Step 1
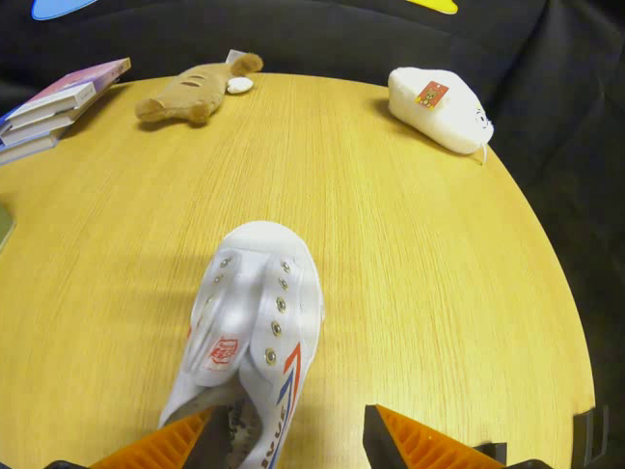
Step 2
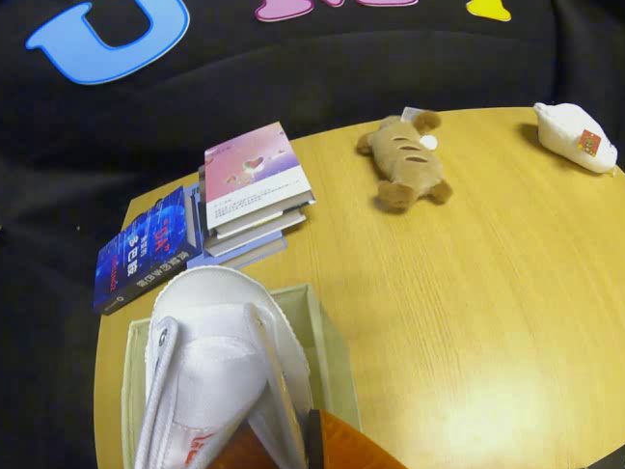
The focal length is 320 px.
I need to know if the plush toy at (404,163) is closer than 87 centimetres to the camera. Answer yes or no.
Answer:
yes
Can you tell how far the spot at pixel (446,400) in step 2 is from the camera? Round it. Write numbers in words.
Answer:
twenty-nine centimetres
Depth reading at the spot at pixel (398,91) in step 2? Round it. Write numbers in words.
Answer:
sixty-six centimetres
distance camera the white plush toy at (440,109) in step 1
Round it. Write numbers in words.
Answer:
thirty-eight centimetres
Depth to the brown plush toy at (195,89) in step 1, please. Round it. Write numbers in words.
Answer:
thirty-nine centimetres
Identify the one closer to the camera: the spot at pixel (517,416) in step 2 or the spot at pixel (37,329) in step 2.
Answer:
the spot at pixel (517,416) in step 2
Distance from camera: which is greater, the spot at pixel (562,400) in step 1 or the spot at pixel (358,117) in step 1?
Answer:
the spot at pixel (358,117) in step 1
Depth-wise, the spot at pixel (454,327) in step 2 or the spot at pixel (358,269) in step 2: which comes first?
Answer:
the spot at pixel (454,327) in step 2
